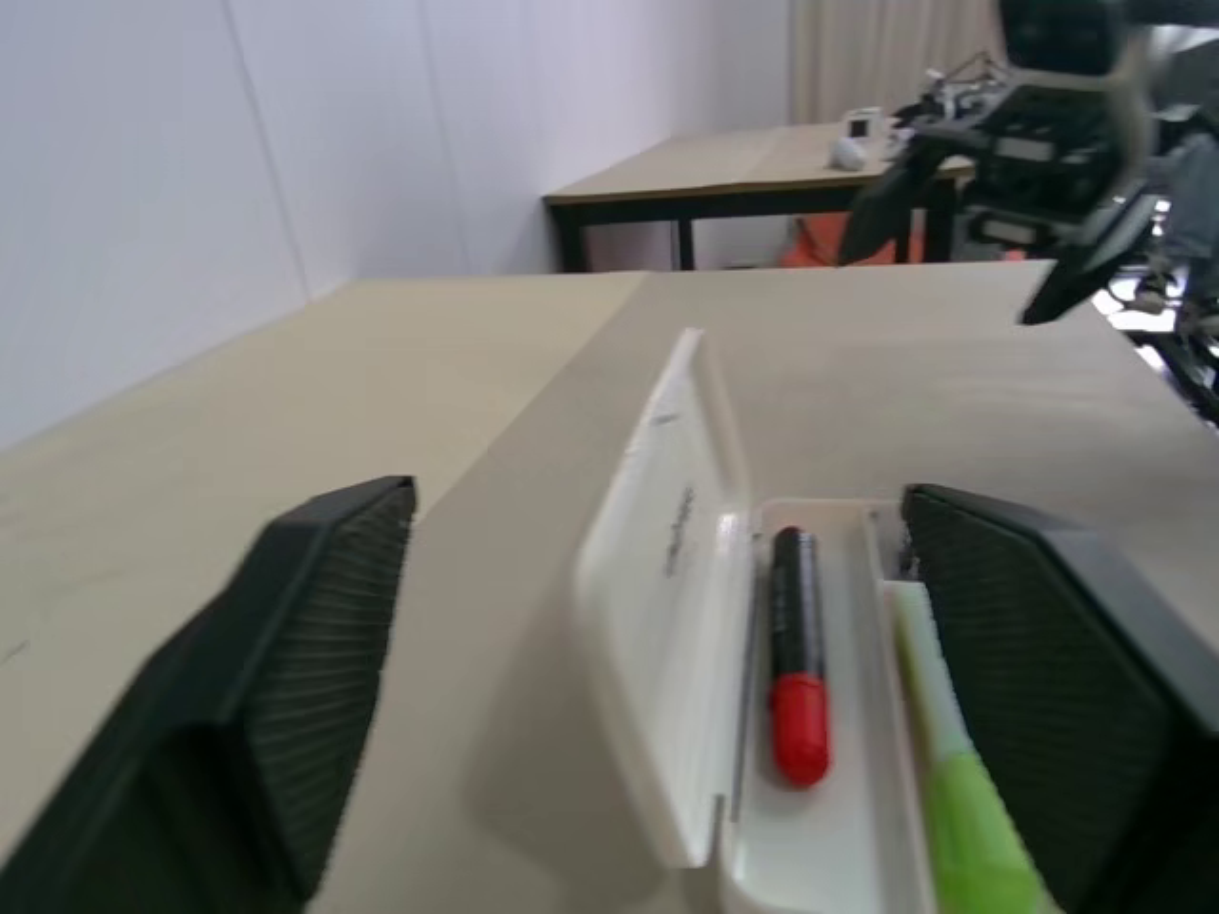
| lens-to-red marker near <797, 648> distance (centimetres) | 25.3 |
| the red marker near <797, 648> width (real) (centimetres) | 1.7 |
